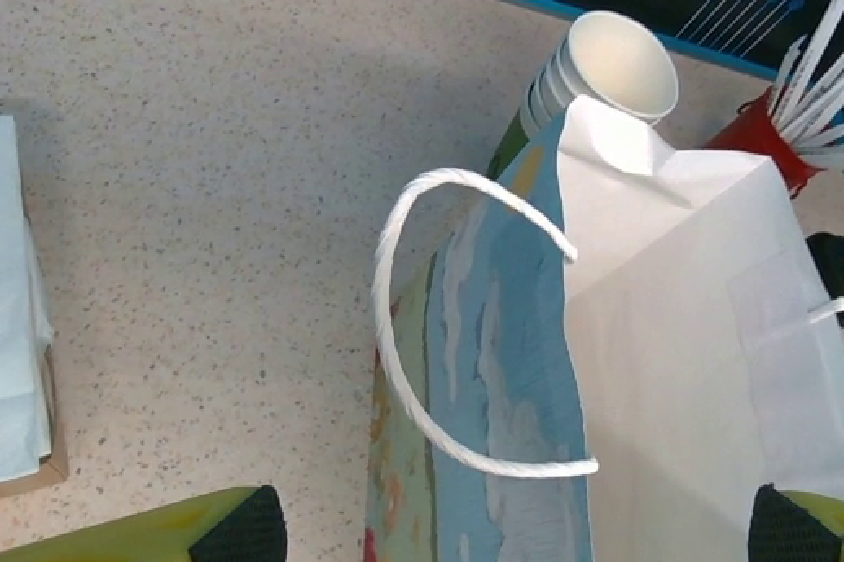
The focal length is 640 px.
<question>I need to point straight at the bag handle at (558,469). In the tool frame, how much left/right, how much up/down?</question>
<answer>1.1cm to the right / 4.6cm down</answer>
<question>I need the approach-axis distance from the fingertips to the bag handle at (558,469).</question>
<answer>6.1cm</answer>
